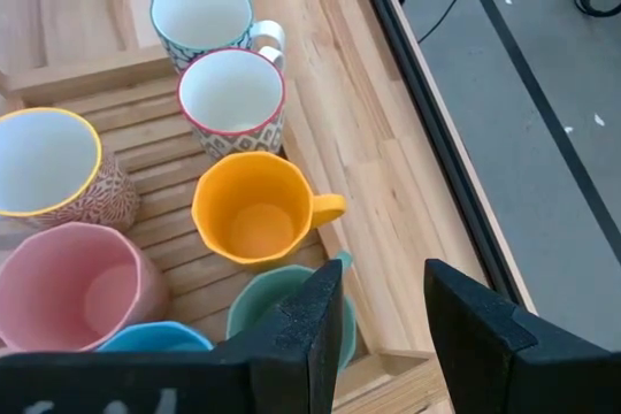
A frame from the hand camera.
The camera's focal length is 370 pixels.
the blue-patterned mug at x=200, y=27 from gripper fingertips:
31 cm
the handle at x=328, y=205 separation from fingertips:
20 cm
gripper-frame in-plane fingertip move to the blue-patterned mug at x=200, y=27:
left 14 cm; up 9 cm
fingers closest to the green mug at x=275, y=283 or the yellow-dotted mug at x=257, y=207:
the green mug
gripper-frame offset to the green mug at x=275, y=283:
left 7 cm; down 9 cm; forward 15 cm
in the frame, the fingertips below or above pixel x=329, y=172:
below
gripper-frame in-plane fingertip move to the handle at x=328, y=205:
left 3 cm; down 5 cm
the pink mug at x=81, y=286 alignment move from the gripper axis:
left 24 cm; down 11 cm
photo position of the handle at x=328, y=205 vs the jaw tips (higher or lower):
higher
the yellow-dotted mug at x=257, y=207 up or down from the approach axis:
down
